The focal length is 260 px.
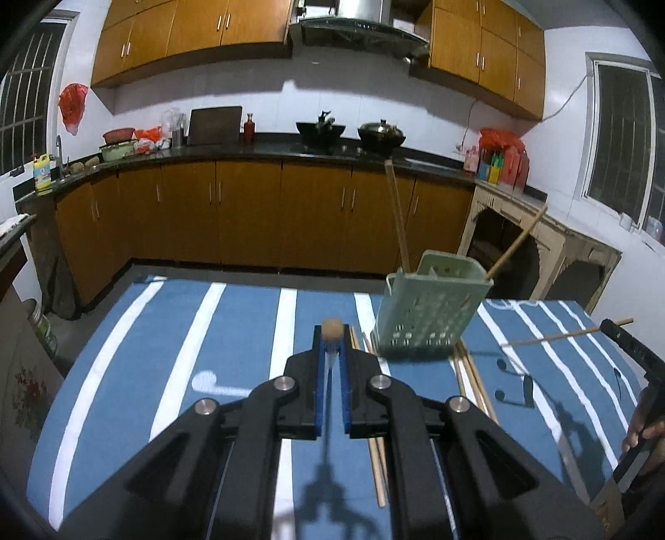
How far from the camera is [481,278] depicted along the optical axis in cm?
30.1

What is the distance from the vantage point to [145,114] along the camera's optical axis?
1.407 m

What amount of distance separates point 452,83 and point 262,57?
1.407 meters

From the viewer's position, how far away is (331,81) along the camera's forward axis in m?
1.497

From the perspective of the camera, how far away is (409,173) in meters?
1.353

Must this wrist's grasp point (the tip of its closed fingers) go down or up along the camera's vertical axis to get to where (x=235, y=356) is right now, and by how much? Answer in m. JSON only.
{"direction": "down", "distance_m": 0.082}

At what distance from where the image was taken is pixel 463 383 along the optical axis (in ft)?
1.015

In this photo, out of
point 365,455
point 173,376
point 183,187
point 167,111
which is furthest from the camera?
point 167,111

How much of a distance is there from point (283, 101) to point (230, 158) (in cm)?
73.2

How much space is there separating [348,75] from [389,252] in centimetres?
135.7

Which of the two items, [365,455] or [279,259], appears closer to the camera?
[365,455]

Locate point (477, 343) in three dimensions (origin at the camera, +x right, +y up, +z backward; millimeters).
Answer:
(260, -130, -389)

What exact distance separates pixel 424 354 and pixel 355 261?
1304 millimetres

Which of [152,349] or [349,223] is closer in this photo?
[152,349]

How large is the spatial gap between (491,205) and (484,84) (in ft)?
3.153

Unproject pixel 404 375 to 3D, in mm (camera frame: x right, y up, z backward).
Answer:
(101, -145, -324)

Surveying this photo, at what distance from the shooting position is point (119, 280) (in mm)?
1332

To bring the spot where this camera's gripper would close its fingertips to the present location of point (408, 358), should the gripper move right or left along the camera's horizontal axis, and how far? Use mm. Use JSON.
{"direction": "right", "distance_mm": 114}

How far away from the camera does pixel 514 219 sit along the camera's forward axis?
1010mm

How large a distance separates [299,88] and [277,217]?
3.371 ft

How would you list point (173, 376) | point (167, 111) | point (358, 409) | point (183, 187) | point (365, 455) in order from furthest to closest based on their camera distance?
point (167, 111) > point (183, 187) > point (173, 376) > point (365, 455) > point (358, 409)

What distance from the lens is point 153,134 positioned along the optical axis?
144.2 centimetres

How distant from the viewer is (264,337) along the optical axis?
0.356 m

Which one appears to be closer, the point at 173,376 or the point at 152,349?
the point at 173,376

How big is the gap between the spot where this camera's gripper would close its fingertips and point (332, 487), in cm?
18.8

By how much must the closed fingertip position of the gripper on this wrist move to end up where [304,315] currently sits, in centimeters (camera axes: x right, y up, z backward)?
(-4.4, -3.8, -27.9)

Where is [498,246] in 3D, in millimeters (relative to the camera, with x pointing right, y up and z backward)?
(1128, 168, -1456)
